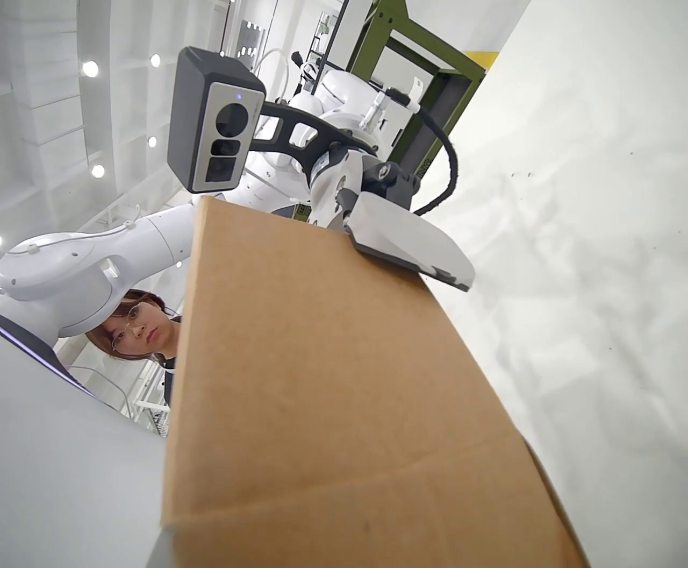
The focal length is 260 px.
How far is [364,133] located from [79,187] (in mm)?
5350

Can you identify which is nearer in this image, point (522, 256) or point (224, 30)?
point (522, 256)

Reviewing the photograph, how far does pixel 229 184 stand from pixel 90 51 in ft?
17.06

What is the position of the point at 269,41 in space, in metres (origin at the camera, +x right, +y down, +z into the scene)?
(-1.223, -4.666, 4.867)

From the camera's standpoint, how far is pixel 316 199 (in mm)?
193

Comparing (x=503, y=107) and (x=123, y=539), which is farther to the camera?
(x=503, y=107)

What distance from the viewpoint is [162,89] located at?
4362mm

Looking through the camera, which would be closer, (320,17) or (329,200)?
(329,200)

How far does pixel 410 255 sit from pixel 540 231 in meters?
0.23

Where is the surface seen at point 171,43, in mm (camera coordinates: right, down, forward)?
(-2735, -4004, 4136)

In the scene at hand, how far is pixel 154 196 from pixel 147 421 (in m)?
4.12

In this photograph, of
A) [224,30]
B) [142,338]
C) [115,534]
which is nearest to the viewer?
[115,534]

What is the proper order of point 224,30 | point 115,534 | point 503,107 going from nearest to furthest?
point 115,534, point 503,107, point 224,30

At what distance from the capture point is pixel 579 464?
0.16m

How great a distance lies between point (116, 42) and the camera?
129.13 inches

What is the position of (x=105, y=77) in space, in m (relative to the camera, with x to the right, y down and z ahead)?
(-3.225, -2.841, 3.393)

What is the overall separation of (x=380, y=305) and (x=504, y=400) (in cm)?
23.7

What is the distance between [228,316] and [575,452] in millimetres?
258

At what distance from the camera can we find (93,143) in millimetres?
3680

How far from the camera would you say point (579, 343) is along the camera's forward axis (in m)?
0.19

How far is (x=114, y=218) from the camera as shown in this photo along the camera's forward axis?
443.9cm

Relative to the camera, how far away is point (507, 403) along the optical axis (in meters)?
0.23

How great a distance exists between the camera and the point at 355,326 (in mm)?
76
